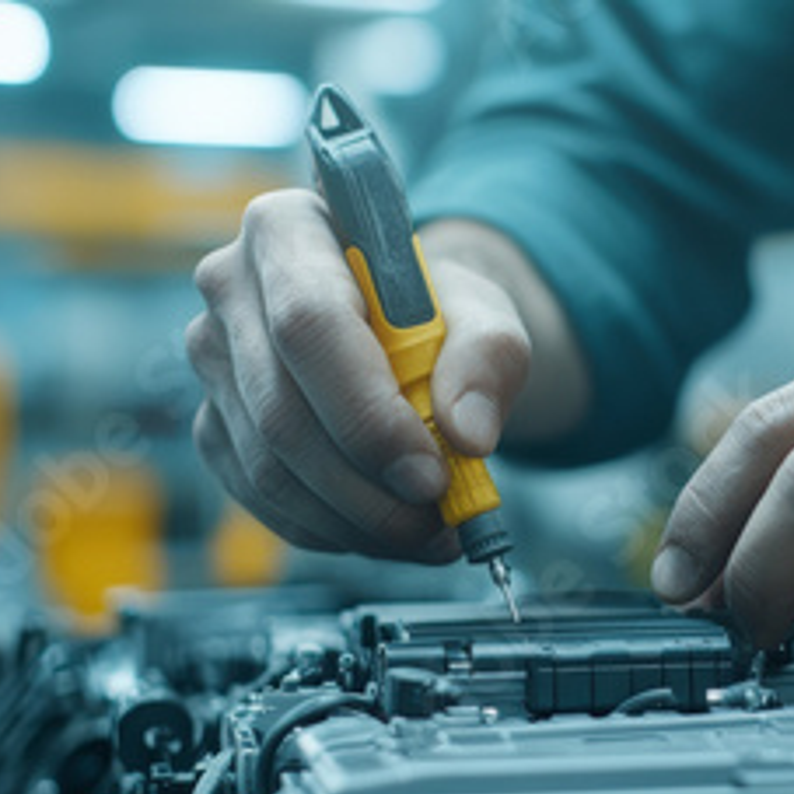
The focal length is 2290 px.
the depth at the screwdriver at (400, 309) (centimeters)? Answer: 69.2
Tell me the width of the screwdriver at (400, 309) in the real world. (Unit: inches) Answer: 0.8
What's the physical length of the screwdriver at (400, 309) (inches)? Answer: 6.7
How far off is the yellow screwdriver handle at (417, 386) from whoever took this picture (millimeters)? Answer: 691
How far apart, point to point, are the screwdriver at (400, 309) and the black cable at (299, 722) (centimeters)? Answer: 16.2
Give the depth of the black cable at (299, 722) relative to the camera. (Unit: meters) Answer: 0.577
